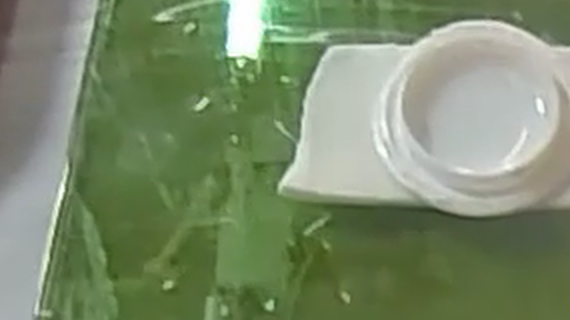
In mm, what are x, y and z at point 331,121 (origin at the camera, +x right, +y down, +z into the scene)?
(6, -5, 166)

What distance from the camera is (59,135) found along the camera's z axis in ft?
0.582

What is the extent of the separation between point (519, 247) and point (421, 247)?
13 millimetres

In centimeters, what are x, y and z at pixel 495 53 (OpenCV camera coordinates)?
(2.9, -1.5, 16.5)

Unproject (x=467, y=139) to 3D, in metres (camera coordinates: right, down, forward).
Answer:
(0.025, -0.003, 0.163)

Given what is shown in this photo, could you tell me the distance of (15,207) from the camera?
0.174m

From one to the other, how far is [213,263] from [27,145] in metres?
0.036

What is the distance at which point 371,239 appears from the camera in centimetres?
16.2

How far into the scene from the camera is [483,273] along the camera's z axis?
0.159 meters

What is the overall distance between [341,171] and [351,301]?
17 mm

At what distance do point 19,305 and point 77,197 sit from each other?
16 mm

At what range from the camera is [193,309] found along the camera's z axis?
6.31 inches

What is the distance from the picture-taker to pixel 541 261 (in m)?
0.159

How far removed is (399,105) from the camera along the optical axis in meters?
0.163

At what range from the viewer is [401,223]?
0.162 m

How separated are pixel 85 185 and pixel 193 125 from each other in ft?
0.057

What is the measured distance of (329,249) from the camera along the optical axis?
161 millimetres
